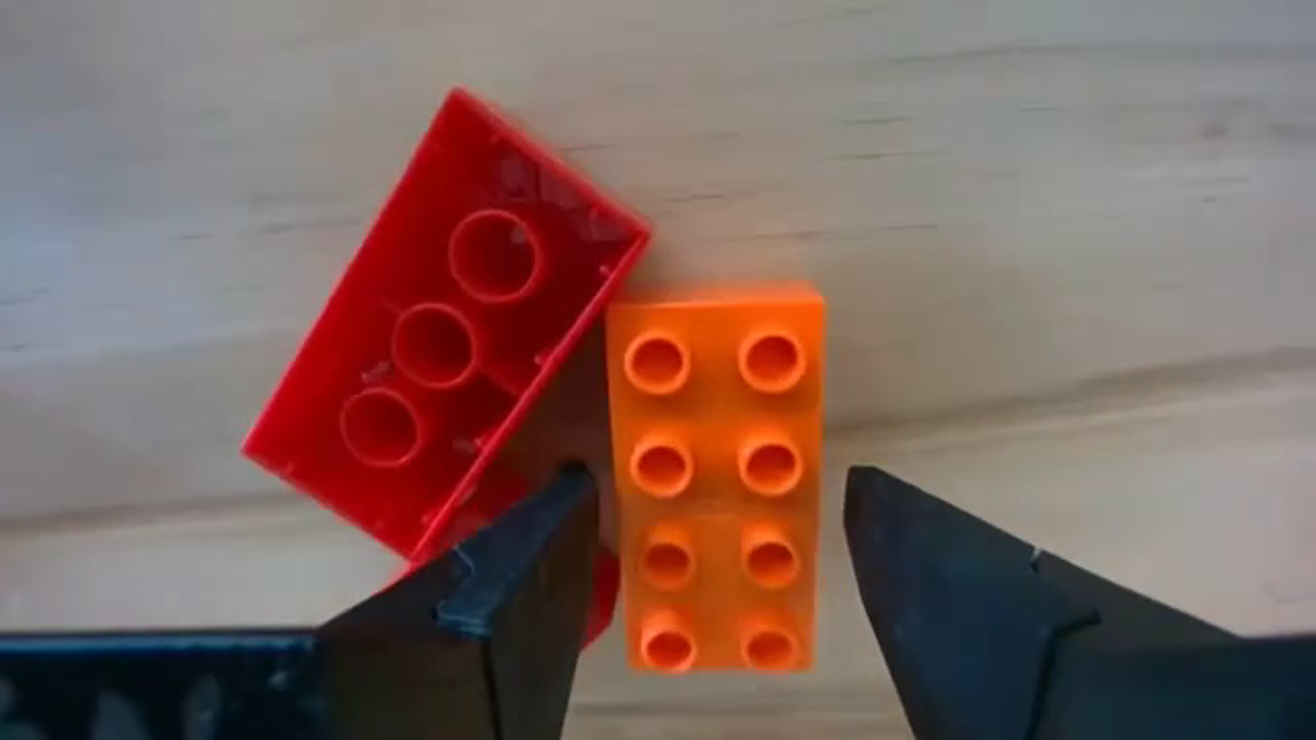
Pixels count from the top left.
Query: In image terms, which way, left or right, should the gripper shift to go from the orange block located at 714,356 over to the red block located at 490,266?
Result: Left
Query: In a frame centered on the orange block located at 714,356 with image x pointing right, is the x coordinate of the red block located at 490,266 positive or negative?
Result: Negative
